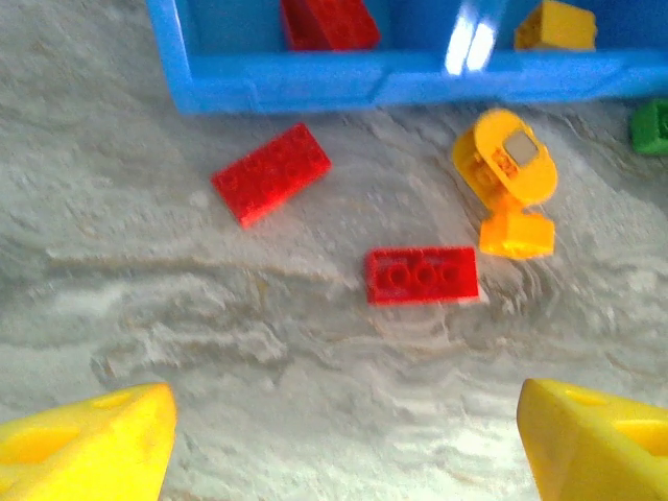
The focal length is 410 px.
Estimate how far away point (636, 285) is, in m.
0.29
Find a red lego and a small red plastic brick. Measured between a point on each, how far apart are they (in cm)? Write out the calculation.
Red lego: at (337, 25), depth ~ 22.4 cm
Small red plastic brick: at (279, 169), depth ~ 23.3 cm
Difference in the image plane ~ 8.5 cm
Depth difference = 23.3 - 22.4 = 0.9 cm
Straight-line distance = sqrt(difference in the image plane**2 + depth difference**2) = sqrt(8.5**2 + 0.9**2) = 8.5 cm
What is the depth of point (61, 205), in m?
0.23
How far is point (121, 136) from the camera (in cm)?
23.9
